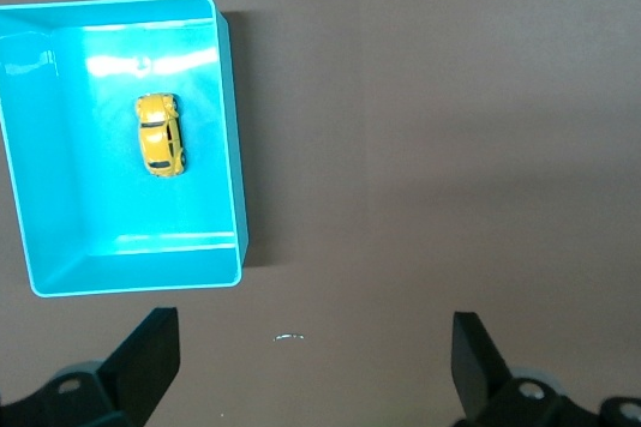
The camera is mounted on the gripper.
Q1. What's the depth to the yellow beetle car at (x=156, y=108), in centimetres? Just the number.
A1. 56.5

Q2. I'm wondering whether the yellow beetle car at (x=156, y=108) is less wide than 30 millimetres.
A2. no

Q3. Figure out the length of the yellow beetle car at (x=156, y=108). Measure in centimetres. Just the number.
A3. 10.2

